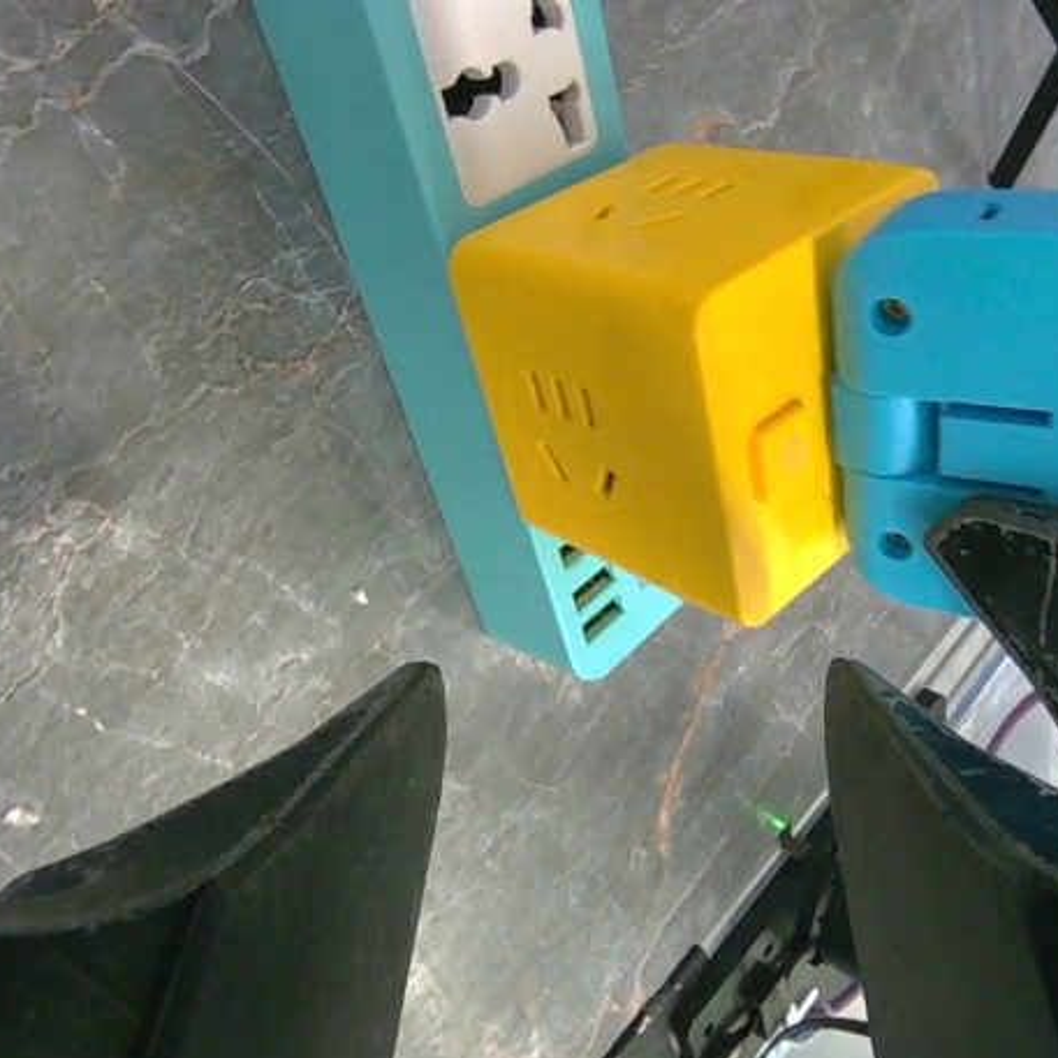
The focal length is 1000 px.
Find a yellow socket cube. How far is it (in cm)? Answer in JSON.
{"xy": [644, 288], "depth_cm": 13.9}
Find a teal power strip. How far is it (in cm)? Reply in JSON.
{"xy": [563, 603], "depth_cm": 21.2}
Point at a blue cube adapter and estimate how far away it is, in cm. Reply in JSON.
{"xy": [1054, 318], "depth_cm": 12.8}
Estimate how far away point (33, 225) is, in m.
0.15
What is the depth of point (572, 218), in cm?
16.3
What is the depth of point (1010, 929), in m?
0.08
